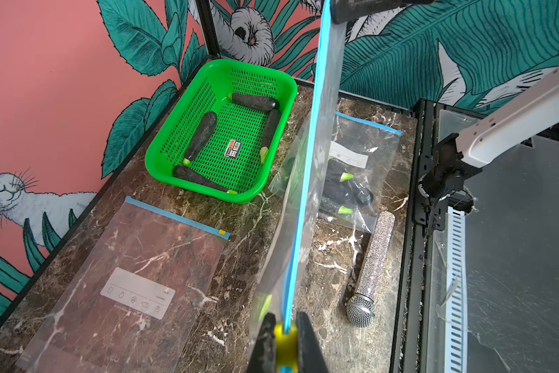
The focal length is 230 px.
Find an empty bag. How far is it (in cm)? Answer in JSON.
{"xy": [127, 291], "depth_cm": 45.9}
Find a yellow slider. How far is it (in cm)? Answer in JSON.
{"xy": [285, 344], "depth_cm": 8.1}
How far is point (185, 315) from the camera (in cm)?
44.2
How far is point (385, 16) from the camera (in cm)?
58.0
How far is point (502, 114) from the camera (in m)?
0.359
